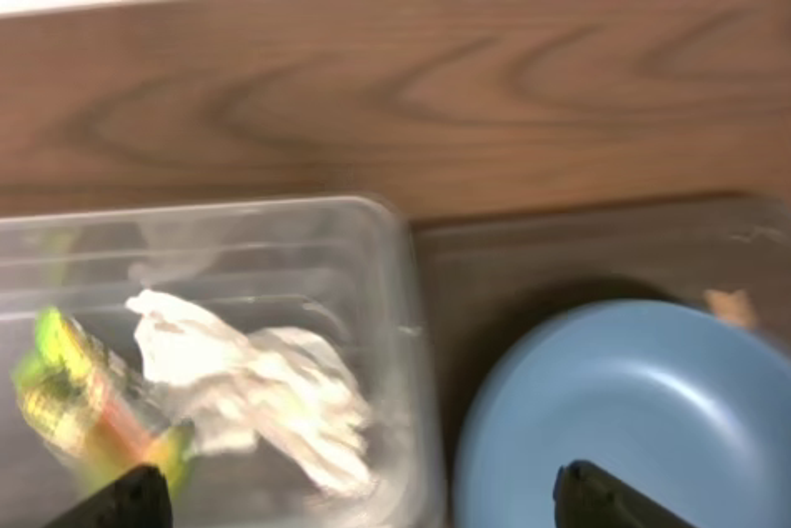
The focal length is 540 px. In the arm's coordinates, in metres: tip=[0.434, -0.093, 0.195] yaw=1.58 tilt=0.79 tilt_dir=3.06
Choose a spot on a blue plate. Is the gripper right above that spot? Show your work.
Blue plate: at (645, 390)
Spot straight below the gripper: (321, 488)
Error right in the picture ≈ 0.184 m
Error up in the picture ≈ 0.054 m
Picture right, in the arm's axes = (cos(yaw), sin(yaw)) = (cos(1.58), sin(1.58)) = (-0.009, 1.000)
Picture up, in the arm's axes = (-sin(yaw), cos(yaw)) = (-1.000, -0.009)
Move = error right · picture right + error up · picture up = 0.184 · (-0.009, 1.000) + 0.054 · (-1.000, -0.009) = (-0.056, 0.184) m
Target = tip + move = (0.434, -0.093) + (-0.056, 0.184) = (0.378, 0.091) m
Distance to move = √((-0.056)² + 0.184²) = 0.192 m
Lined up (within 0.02 m)? 0.192 ≥ 0.02, so no
